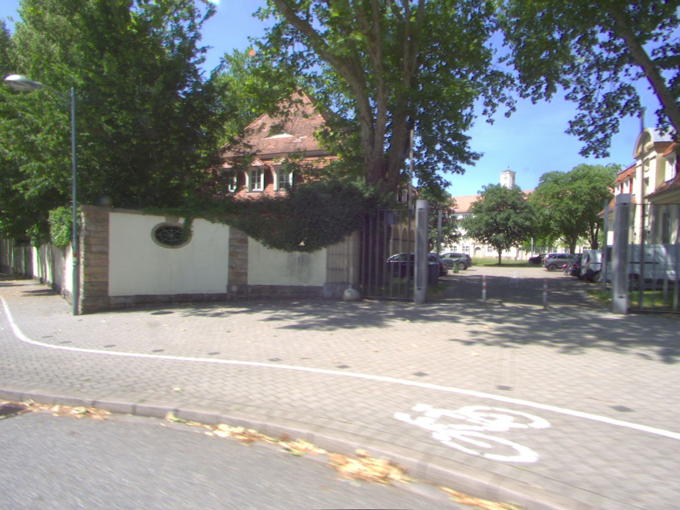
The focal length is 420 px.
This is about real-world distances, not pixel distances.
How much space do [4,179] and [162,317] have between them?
540 inches

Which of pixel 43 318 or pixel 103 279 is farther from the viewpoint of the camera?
pixel 103 279

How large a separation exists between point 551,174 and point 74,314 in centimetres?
5802

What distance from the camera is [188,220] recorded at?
1317 centimetres

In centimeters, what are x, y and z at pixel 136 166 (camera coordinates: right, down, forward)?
(-676, -282, 1435)

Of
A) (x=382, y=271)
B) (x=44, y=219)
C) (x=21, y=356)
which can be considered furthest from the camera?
(x=44, y=219)

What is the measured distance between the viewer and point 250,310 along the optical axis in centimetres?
1142

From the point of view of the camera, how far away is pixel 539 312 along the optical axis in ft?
35.6

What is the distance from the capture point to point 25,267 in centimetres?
3995

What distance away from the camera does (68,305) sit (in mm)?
13704

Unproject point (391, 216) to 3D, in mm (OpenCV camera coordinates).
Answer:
(1637, -1157, 13068)

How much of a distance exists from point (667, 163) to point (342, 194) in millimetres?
23736

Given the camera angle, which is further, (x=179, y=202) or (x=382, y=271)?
(x=382, y=271)

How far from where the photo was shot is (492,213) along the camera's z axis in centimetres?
4912

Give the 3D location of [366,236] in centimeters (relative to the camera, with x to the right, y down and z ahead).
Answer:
(89, -57, 1388)

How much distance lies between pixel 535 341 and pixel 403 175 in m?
12.6

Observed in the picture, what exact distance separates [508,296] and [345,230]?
680 centimetres

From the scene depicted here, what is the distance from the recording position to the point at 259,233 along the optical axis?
1370cm

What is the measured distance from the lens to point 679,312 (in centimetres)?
1019

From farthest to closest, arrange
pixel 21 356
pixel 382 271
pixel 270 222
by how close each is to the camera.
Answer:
pixel 382 271 > pixel 270 222 > pixel 21 356

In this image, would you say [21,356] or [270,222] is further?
[270,222]

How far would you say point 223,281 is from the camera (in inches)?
533

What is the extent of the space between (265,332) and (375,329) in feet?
7.03
